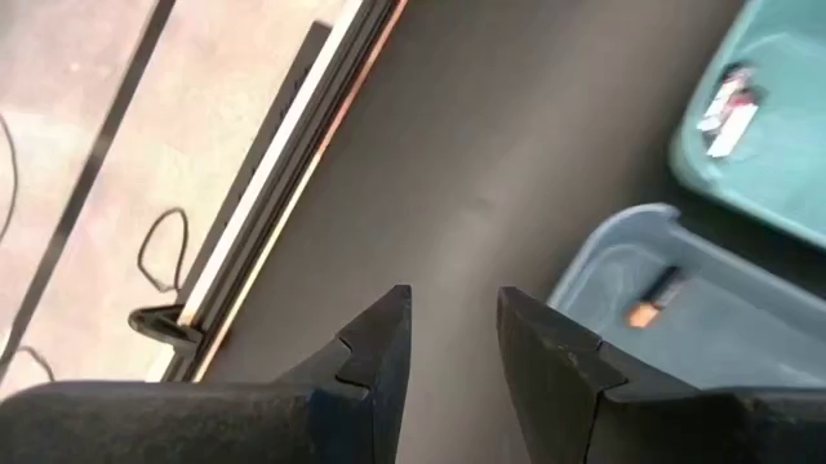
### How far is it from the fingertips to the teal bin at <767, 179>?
29.5 centimeters.

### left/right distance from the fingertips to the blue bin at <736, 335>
Right 20.7 centimeters.

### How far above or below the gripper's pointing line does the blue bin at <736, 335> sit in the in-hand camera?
Down 10.4 centimeters.

